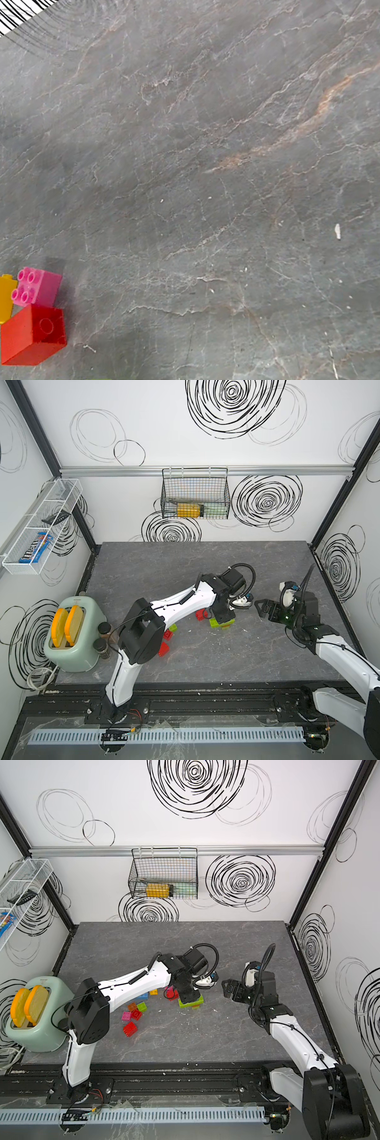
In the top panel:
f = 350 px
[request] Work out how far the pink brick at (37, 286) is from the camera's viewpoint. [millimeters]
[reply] 314 mm.
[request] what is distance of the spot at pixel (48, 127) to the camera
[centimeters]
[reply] 44.5 cm.
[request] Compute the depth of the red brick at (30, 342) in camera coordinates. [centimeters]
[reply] 27.4 cm.
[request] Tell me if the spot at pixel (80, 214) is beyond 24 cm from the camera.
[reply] Yes.
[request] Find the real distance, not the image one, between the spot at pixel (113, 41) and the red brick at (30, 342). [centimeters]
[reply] 31.5 cm.
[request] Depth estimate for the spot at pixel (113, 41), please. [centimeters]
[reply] 43.3 cm.
